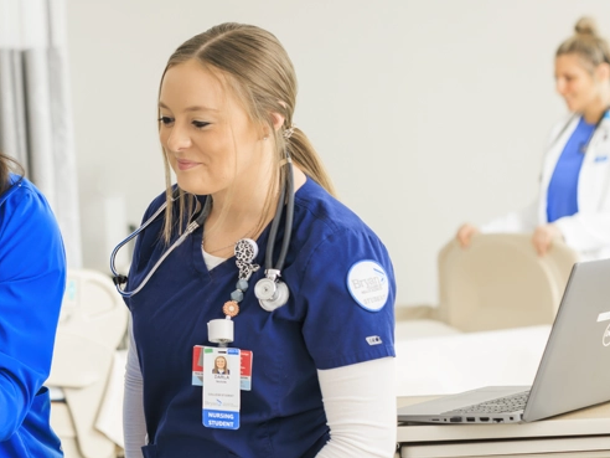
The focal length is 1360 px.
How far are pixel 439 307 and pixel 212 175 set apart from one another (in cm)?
326

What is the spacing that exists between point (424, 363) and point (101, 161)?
7.39 feet

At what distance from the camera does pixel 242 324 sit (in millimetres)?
1540

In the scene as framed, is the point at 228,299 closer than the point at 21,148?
Yes

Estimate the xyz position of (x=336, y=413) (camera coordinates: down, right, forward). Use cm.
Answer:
(20, 4, 147)

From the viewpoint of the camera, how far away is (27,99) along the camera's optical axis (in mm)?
4297

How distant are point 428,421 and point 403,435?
0.05 metres

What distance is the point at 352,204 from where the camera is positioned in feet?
18.7

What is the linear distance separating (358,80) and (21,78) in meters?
1.68

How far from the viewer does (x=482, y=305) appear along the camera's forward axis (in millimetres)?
4384

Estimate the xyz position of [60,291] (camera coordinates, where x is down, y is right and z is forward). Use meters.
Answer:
(0.08, -0.30, 1.71)

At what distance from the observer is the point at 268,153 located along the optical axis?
5.15ft

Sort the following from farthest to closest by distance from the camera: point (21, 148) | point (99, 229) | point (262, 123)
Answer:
point (99, 229)
point (21, 148)
point (262, 123)

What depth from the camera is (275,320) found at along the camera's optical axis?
1.53 m

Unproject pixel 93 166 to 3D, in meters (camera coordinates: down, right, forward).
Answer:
(-0.25, -0.84, 5.49)

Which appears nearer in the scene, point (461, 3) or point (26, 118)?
point (26, 118)

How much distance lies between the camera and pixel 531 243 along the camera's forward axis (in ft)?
13.8

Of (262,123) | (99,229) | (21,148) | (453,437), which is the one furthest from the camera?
(99,229)

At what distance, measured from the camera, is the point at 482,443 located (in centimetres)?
190

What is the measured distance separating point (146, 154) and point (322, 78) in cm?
77

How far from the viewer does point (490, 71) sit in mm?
5605

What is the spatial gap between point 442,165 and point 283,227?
4.15 meters
